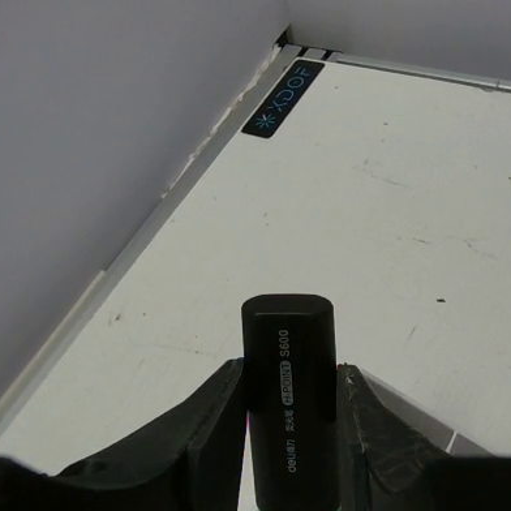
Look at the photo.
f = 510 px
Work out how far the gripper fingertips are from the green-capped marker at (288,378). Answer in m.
Close to 0.016 m.
